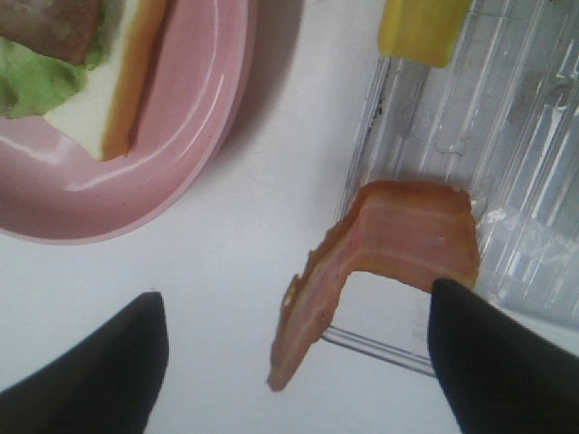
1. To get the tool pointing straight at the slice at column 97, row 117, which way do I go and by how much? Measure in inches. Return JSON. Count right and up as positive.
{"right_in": -3.1, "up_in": 1.4}
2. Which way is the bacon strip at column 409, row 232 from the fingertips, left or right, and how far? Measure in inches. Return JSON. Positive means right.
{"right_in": 2.0}
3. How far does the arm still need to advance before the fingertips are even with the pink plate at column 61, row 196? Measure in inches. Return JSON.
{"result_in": 4.5}
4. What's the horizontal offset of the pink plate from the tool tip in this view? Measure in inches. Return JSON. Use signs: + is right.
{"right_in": -4.4}
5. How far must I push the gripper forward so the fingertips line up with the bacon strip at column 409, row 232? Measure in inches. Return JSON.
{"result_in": 2.9}
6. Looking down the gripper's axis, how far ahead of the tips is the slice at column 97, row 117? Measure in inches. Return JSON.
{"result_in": 3.6}
